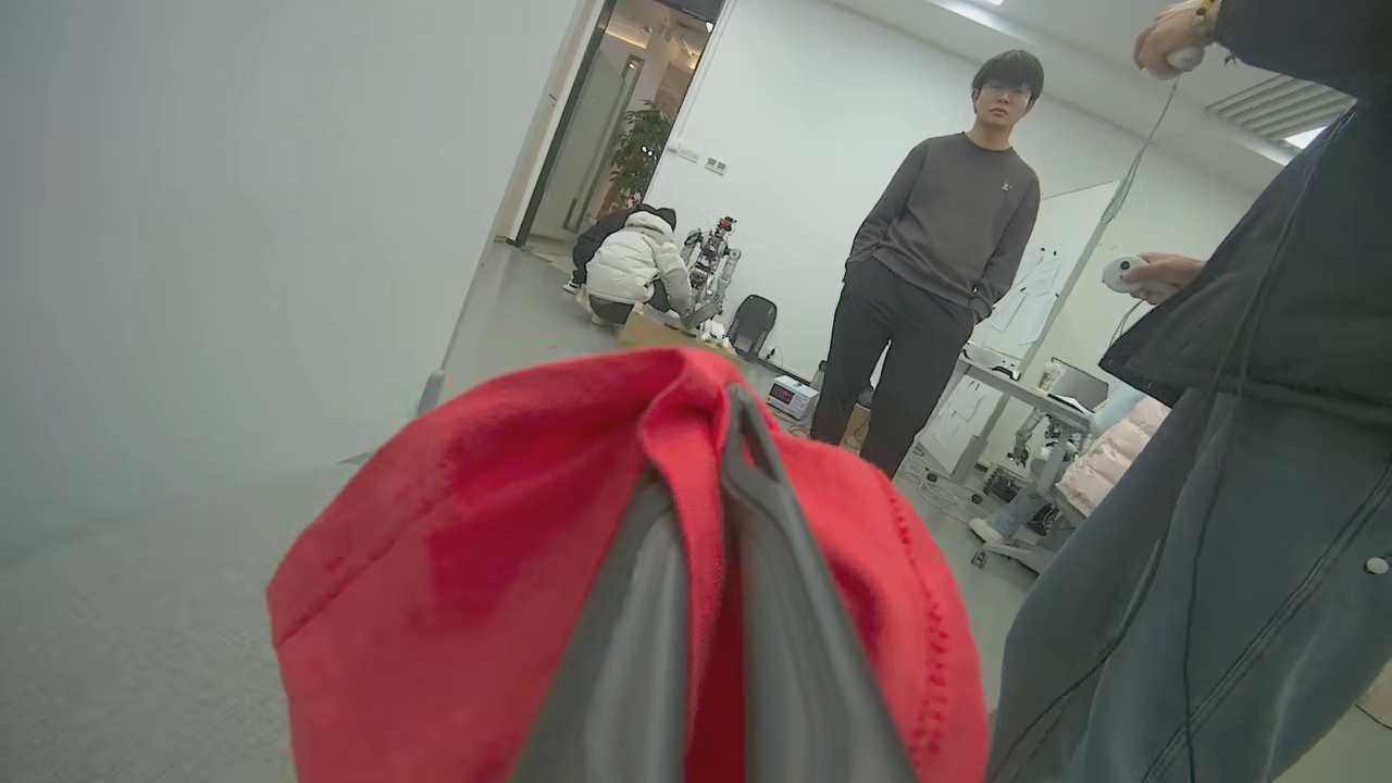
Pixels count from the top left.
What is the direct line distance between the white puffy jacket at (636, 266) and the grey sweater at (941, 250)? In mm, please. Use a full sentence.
distance from the white puffy jacket at (636, 266) to the grey sweater at (941, 250) is roughly 1753 mm
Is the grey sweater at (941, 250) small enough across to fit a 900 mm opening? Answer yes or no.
yes
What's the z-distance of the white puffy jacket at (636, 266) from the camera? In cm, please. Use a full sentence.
The distance between the lens and the white puffy jacket at (636, 266) is 312.0 cm.
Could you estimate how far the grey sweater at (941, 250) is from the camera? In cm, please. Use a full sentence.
The range from the camera to the grey sweater at (941, 250) is 186.2 cm.
